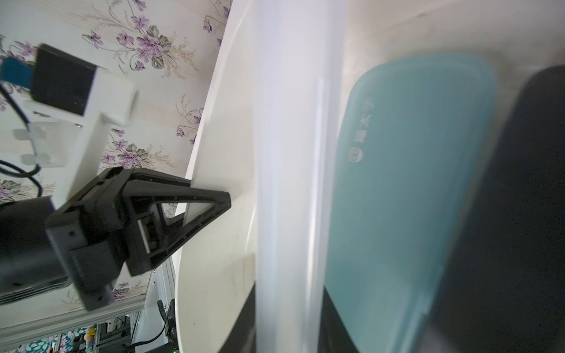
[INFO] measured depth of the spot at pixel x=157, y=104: 44.7 cm
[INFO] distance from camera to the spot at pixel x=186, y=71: 44.8 cm
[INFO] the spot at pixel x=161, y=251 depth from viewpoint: 15.9 cm
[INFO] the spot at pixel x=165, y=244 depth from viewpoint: 16.3 cm
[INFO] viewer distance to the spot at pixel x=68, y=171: 11.9 cm
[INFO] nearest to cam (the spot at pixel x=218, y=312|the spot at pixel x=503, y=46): the spot at pixel x=503, y=46
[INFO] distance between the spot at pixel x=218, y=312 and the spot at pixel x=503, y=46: 26.0 cm
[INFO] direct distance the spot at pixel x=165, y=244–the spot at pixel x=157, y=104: 39.6 cm
